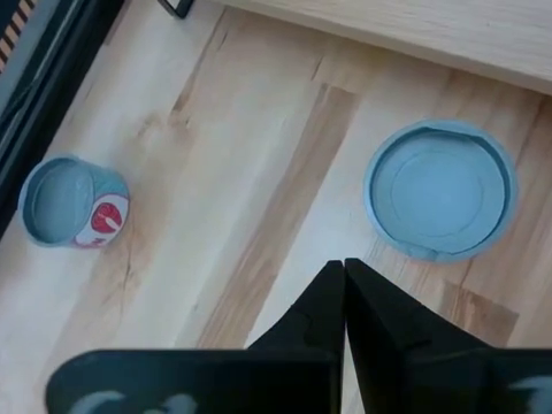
Question: Let me know the depth of point (138, 84).
[A] 1114 mm
[B] 721 mm
[C] 302 mm
[D] 466 mm
Answer: C

Question: Say which is more distant from the camera: point (28, 93) or point (442, 37).
[A] point (442, 37)
[B] point (28, 93)
Answer: B

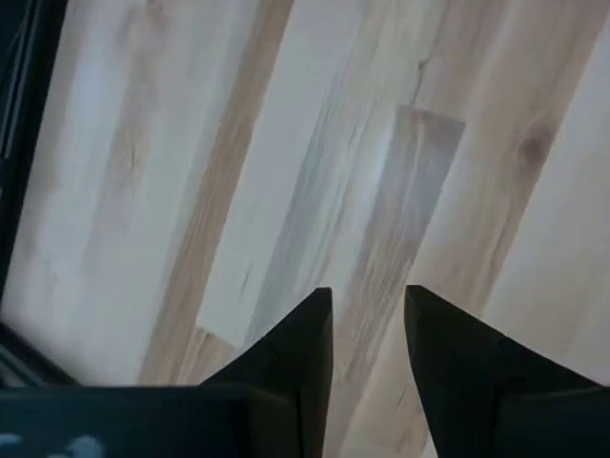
Question: Let me know the depth of point (449, 251).
[A] 135 mm
[B] 222 mm
[C] 82 mm
Answer: B

Question: Say which is more distant from the camera: point (109, 359) or point (533, 138).
[A] point (533, 138)
[B] point (109, 359)
Answer: B

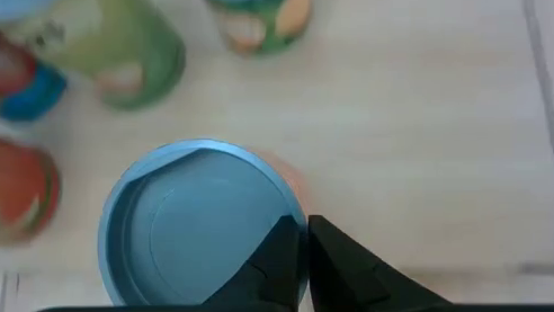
Question: Let me know the depth of point (265, 98).
[A] 228 mm
[B] 632 mm
[C] 320 mm
[D] 450 mm
Answer: A

Question: Say which is more distant from the camera: point (322, 124) or point (113, 62).
[A] point (322, 124)
[B] point (113, 62)
Answer: A

